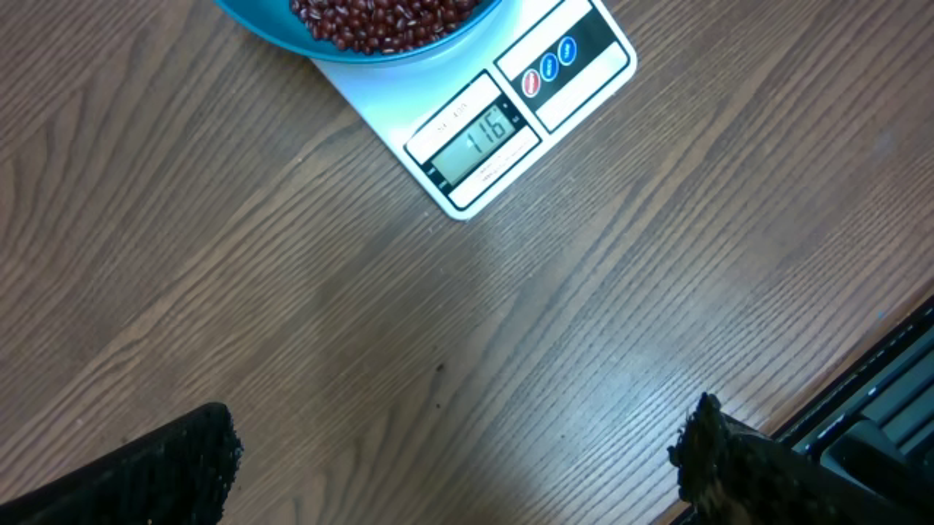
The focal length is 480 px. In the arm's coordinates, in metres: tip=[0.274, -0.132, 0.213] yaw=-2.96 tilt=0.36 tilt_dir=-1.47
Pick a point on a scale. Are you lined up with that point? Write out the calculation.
Scale: pixel (475, 104)
Where the gripper would land: (455, 281)
Offset right in the image ~ 0.010 m
Offset up in the image ~ 0.110 m
Image right, in the arm's axes = (cos(yaw), sin(yaw)) = (cos(-2.96), sin(-2.96)) = (-0.984, -0.181)
Image up, in the arm's axes = (-sin(yaw), cos(yaw)) = (0.181, -0.984)
Move = offset right * image right + offset up * image up = 0.010 * (-0.984, -0.181) + 0.110 * (0.181, -0.984) = (0.010, -0.110) m
Goal = tip + move = (0.274, -0.132) + (0.010, -0.110) = (0.284, -0.242) m
Distance to move = sqrt(0.010**2 + (-0.110)**2) = 0.110 m
Lined up (within 0.02 m)? 0.110 >= 0.02, so no
